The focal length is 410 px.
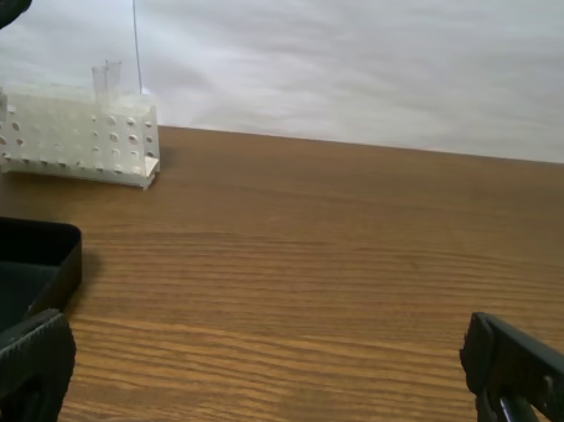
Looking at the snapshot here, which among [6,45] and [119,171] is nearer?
[119,171]

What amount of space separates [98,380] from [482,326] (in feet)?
0.83

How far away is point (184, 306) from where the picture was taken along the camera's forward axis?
324 mm

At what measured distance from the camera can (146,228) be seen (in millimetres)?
404

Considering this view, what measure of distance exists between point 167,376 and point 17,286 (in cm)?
15.4

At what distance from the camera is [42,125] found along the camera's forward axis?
42.9 centimetres

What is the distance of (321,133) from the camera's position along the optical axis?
2.074 feet

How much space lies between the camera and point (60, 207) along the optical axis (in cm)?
41.8

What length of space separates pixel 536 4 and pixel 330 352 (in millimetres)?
528

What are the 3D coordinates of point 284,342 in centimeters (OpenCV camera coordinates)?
(0.2, 9.9, 30.6)

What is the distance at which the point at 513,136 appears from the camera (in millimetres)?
637

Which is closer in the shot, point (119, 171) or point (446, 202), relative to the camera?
point (119, 171)

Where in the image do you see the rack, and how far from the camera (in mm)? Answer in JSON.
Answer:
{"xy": [76, 136], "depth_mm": 433}

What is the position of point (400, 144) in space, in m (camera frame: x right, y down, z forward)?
(0.186, -0.105, 0.643)

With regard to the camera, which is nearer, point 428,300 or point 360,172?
point 428,300

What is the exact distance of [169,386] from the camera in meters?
0.27

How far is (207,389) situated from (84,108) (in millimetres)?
314

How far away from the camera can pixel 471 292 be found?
0.38 metres
